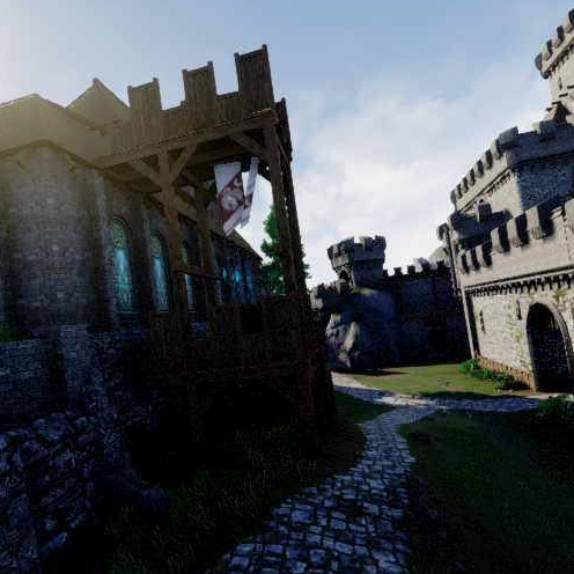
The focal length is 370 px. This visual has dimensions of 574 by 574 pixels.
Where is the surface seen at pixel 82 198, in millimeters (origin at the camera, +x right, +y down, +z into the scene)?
(-7314, -3144, 12876)

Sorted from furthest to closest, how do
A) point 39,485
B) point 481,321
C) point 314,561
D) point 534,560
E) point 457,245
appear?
point 457,245 → point 481,321 → point 534,560 → point 39,485 → point 314,561

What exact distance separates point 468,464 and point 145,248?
1530 centimetres

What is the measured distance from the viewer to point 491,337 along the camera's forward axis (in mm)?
35958

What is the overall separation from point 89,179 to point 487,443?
20422 millimetres

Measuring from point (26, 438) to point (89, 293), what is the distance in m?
5.78

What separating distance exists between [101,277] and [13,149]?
4636 millimetres

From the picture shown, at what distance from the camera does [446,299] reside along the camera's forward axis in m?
55.1

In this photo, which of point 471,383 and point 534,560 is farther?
point 471,383

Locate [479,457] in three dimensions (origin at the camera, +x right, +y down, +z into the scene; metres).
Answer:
(7.68, 6.88, 15.15)

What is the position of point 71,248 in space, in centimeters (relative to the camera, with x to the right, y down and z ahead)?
(-719, -128, 1189)

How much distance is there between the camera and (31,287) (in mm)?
11283

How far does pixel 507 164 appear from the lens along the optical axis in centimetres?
4091

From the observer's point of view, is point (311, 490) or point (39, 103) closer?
point (311, 490)

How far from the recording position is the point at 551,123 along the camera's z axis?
1560 inches

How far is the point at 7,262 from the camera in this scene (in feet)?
37.3

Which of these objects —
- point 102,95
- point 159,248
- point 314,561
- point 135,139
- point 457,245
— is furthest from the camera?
point 457,245

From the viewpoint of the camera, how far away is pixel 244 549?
7.16m

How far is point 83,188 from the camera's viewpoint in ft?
42.7

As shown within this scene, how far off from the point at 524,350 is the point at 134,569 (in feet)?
99.7

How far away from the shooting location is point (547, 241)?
2304 cm

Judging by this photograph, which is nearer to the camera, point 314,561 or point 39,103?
point 314,561

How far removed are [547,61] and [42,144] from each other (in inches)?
2577
